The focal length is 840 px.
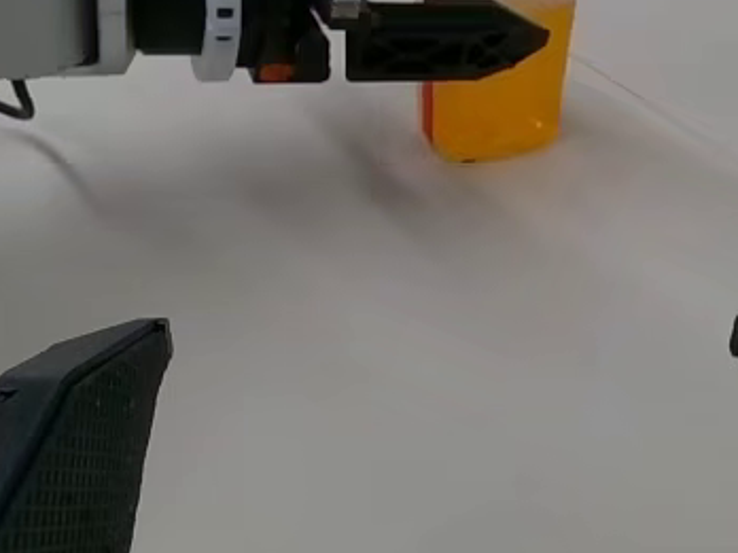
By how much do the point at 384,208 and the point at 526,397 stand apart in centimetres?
11.0

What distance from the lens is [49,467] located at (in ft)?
0.225

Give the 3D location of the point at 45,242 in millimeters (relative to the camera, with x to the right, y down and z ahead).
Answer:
(-130, -14, 337)

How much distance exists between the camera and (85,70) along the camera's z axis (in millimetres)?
291

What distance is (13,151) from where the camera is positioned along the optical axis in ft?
1.294

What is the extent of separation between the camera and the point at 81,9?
27.2 centimetres

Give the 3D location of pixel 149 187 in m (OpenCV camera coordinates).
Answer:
(-0.095, -0.039, 0.364)

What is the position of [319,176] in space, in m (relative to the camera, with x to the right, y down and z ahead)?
(-0.021, -0.044, 0.366)

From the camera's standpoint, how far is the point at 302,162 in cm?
37.6

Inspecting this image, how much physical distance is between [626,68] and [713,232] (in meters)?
0.130

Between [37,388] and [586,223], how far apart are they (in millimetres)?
286

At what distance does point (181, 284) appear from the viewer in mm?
314

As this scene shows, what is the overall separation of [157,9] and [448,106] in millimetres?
131

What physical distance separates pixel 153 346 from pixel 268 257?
0.228 metres

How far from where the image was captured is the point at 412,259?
0.323m

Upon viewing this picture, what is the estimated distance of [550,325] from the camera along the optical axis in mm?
295

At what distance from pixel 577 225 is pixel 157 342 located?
0.852 ft

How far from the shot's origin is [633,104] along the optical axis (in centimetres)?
40.2
